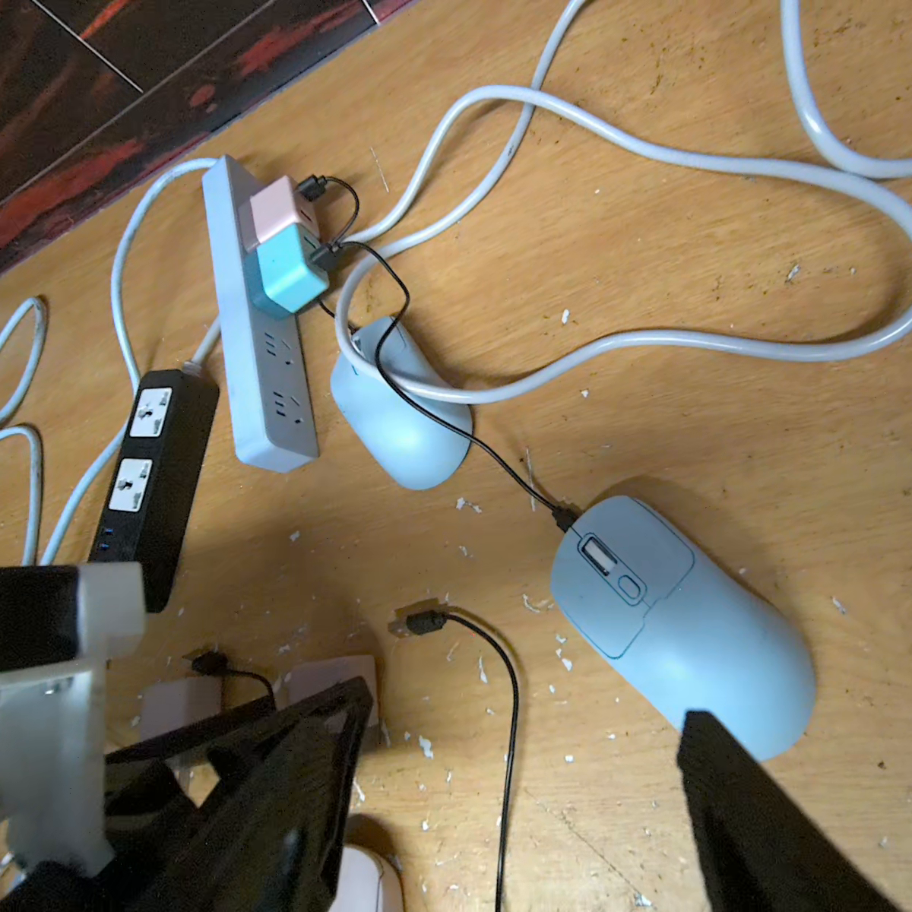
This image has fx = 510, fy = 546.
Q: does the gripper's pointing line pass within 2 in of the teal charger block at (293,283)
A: No.
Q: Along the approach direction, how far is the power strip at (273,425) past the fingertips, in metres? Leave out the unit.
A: 0.216
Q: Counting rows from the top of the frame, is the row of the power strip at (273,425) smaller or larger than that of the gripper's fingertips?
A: Smaller.
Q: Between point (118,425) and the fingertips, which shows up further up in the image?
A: Point (118,425).
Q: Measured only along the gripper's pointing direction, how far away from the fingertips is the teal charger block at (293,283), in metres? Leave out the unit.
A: 0.273
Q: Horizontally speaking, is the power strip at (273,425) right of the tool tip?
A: No.
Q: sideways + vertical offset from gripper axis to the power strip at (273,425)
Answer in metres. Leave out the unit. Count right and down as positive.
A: [-0.137, 0.035]
